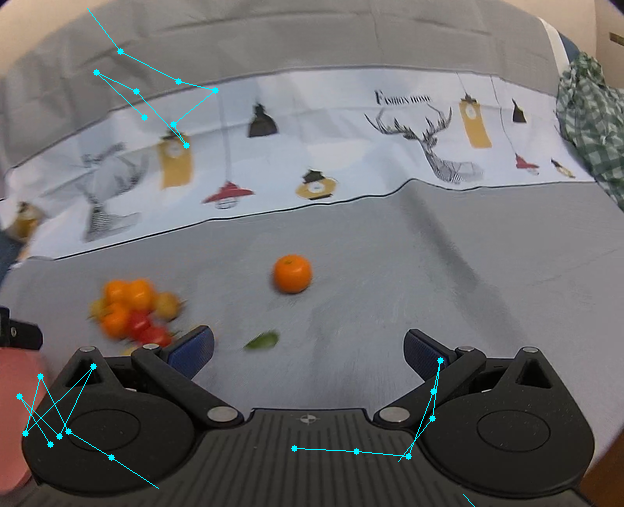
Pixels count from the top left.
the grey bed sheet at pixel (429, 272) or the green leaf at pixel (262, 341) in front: the green leaf
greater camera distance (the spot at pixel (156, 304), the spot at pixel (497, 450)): the spot at pixel (156, 304)
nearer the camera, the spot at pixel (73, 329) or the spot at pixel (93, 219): the spot at pixel (73, 329)
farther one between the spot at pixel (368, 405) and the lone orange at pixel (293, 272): the lone orange at pixel (293, 272)
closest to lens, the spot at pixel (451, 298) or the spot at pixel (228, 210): the spot at pixel (451, 298)
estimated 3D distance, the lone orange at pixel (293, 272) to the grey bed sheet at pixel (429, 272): 6 inches
